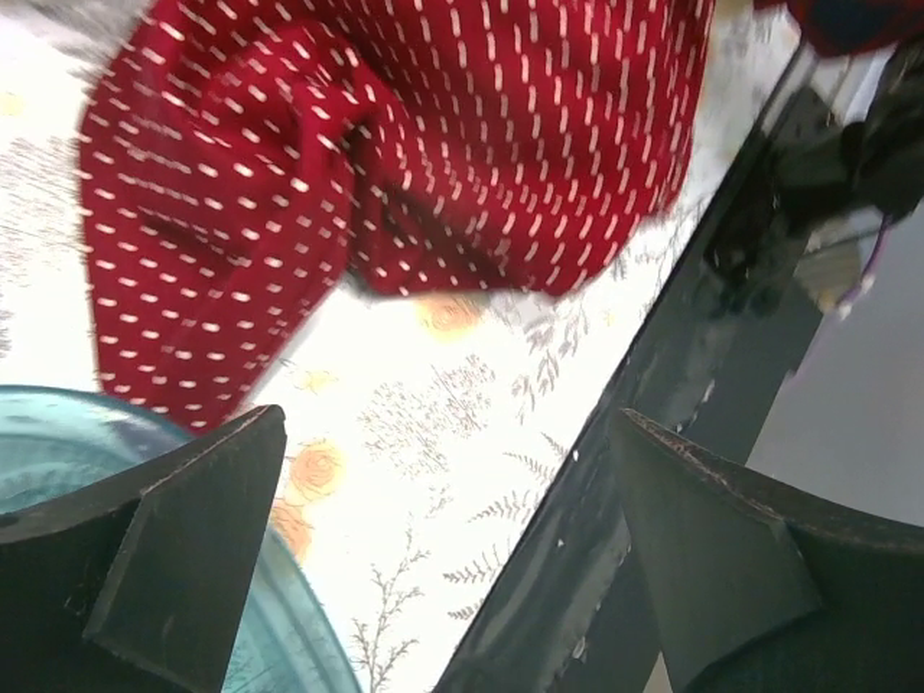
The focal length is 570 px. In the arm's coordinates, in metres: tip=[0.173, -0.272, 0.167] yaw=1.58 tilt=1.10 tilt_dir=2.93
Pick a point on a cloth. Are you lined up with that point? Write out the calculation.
Cloth: pixel (280, 145)
Spot straight below the gripper: (330, 434)
Offset right in the image: about -0.037 m
Offset up in the image: about 0.126 m
Image right, in the arm's axes = (cos(yaw), sin(yaw)) = (cos(1.58), sin(1.58)) = (-0.009, 1.000)
Image up, in the arm's axes = (-sin(yaw), cos(yaw)) = (-1.000, -0.009)
Move = offset right * image right + offset up * image up = -0.037 * (-0.009, 1.000) + 0.126 * (-1.000, -0.009) = (-0.126, -0.038) m
Goal = tip + move = (0.173, -0.272) + (-0.126, -0.038) = (0.047, -0.310) m
Distance to move = sqrt((-0.126)^2 + (-0.038)^2) = 0.132 m
Lined up (within 0.02 m)? 0.132 >= 0.02, so no
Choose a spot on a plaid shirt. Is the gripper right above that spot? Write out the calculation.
Plaid shirt: pixel (839, 28)
Spot straight below the gripper: (330, 434)
Offset right in the image: about 0.279 m
Offset up in the image: about 0.247 m
Image right, in the arm's axes = (cos(yaw), sin(yaw)) = (cos(1.58), sin(1.58)) = (-0.009, 1.000)
Image up, in the arm's axes = (-sin(yaw), cos(yaw)) = (-1.000, -0.009)
Move = offset right * image right + offset up * image up = 0.279 * (-0.009, 1.000) + 0.247 * (-1.000, -0.009) = (-0.250, 0.277) m
Goal = tip + move = (0.173, -0.272) + (-0.250, 0.277) = (-0.077, 0.005) m
Distance to move = sqrt((-0.250)^2 + 0.277^2) = 0.373 m
Lined up (within 0.02 m)? 0.373 >= 0.02, so no
